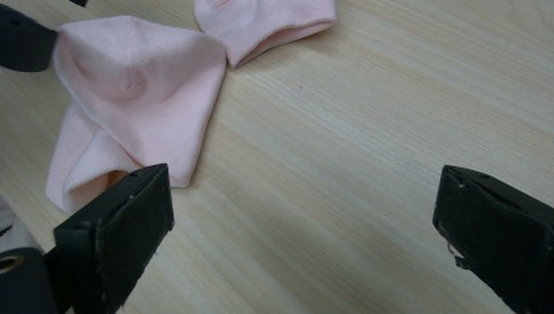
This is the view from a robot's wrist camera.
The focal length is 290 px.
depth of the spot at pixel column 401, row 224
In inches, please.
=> Maybe 4.9 inches.
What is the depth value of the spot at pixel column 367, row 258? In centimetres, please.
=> The depth is 12.1 centimetres.
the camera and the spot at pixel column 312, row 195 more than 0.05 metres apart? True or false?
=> true
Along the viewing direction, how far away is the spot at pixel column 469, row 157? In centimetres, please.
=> Maybe 12.9 centimetres.
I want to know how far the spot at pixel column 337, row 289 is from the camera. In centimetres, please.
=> It's about 11.9 centimetres away.
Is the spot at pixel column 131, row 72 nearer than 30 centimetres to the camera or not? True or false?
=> true
